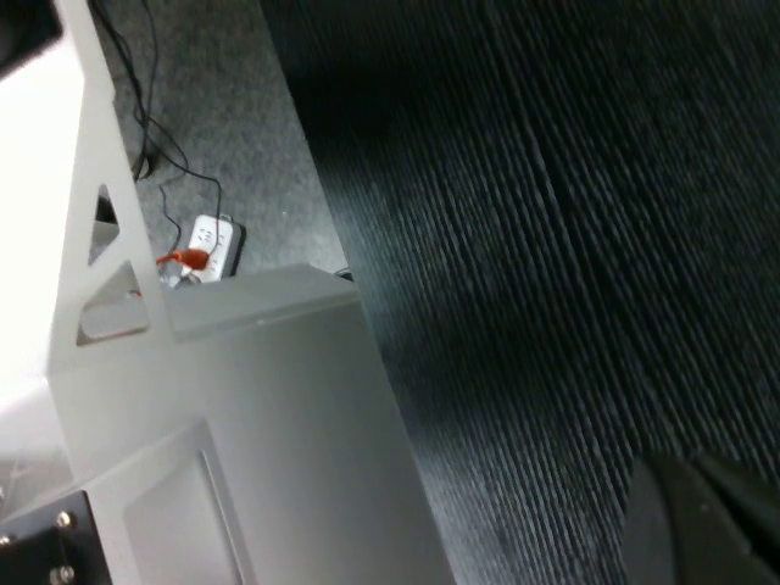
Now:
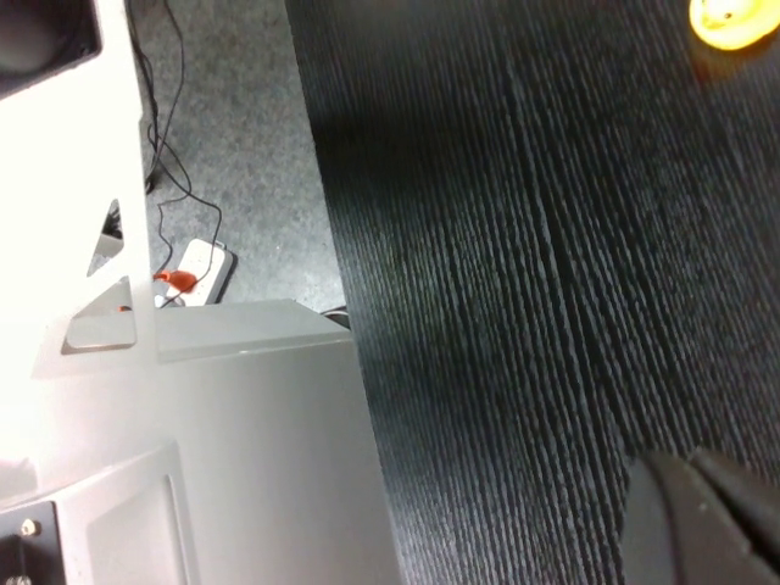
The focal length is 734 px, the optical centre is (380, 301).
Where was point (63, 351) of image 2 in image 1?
[79, 342]
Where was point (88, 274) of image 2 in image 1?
[89, 263]
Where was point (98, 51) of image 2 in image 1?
[60, 35]
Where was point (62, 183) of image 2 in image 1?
[47, 176]
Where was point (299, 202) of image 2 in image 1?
[298, 165]
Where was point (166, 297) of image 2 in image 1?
[180, 277]
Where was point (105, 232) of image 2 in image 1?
[100, 218]
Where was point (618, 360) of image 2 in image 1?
[628, 282]
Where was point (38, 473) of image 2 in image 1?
[71, 464]
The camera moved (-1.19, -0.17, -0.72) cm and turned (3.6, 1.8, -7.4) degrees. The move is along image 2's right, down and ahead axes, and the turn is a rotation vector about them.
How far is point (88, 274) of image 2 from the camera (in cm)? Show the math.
Match in image 1: (89, 263)
Lens distortion: small
Corrected for the turn = (89, 263) rotated by (-3.6, -1.8, 7.4) degrees = (67, 270)
Shift in x = 67 − 88 = -21 px
Pixels from centre = 67 − 380 = -313 px
Depth = (focal length × move right − pixels from centre × move ahead) / shift = (734 × (-1.19) − (-313) × (-0.72)) / (-21) = (-873.46 − 225.36) / (-21) = -1098.82 / (-21) = 52.3 cm
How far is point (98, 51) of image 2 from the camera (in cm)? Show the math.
Match in image 1: (60, 35)
Lens distortion: small
Corrected for the turn = (60, 35) rotated by (-3.6, -1.8, 7.4) degrees = (74, 43)
Shift in x = 74 − 98 = -24 px
Pixels from centre = 74 − 380 = -306 px
Depth = (focal length × move right − pixels from centre × move ahead) / shift = (734 × (-1.19) − (-306) × (-0.72)) / (-24) = (-873.46 − 220.32) / (-24) = -1093.78 / (-24) = 45.6 cm
